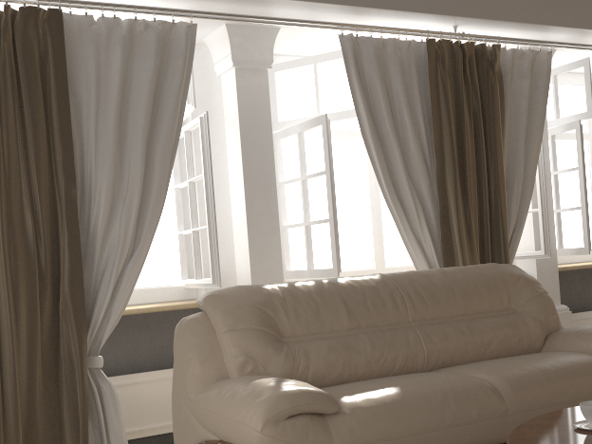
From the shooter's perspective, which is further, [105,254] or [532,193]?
[532,193]

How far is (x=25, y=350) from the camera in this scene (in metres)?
3.71

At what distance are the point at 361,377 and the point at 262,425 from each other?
2.91 ft

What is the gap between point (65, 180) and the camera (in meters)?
3.84

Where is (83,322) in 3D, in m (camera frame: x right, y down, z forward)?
(-0.95, 0.45, 3.82)

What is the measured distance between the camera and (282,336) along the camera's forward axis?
3494 mm

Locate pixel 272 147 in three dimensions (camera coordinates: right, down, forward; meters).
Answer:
(-0.13, -0.42, 4.80)

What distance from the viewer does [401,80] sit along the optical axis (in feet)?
15.7

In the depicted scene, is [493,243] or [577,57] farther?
[577,57]

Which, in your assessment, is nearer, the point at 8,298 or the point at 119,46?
the point at 8,298

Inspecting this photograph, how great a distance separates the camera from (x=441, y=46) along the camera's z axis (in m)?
4.86

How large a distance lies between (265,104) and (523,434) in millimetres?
2730

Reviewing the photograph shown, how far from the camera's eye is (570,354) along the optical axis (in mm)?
3669

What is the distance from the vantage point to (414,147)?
479 centimetres

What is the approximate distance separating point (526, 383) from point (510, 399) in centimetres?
12

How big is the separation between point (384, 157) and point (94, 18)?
169 cm

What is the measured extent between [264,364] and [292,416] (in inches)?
20.7

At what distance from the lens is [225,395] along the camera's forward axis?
10.1ft

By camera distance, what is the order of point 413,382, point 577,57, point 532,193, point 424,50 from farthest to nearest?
point 577,57, point 532,193, point 424,50, point 413,382

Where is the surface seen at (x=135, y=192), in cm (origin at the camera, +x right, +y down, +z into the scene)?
(-76, -14, 403)

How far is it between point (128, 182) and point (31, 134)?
1.62ft

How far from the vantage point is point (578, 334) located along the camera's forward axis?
3.89 m

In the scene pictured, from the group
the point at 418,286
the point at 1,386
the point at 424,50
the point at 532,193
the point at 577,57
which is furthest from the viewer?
the point at 577,57
